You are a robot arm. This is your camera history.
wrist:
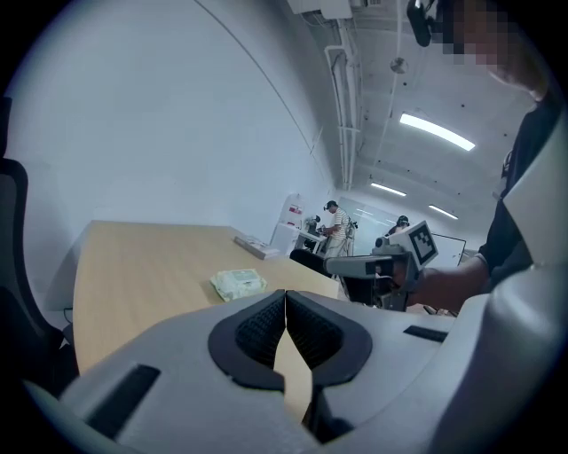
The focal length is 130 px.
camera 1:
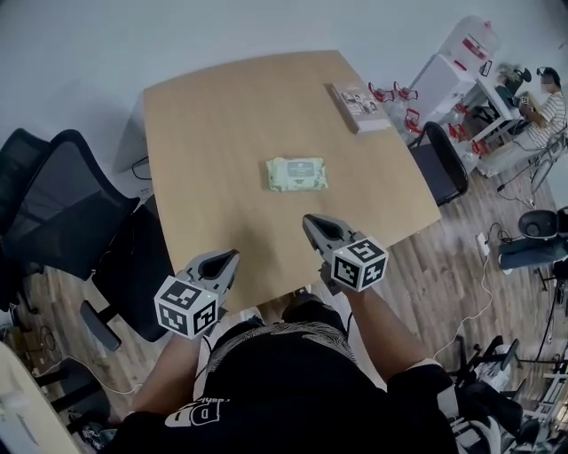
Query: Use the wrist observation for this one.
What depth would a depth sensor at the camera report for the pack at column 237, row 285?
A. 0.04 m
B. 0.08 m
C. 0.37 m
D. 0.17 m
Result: C
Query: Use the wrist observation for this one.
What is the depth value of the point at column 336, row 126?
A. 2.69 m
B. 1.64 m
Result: A
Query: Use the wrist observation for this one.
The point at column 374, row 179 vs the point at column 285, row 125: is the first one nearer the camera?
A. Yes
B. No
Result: B
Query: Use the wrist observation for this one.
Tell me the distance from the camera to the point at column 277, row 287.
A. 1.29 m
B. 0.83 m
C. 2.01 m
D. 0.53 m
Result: D
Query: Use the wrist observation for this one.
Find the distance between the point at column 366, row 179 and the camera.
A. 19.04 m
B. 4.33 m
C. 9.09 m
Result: B
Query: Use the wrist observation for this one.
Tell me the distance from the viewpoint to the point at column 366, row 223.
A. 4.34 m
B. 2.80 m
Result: A
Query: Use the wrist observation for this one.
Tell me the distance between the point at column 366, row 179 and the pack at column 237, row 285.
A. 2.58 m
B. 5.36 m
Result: B
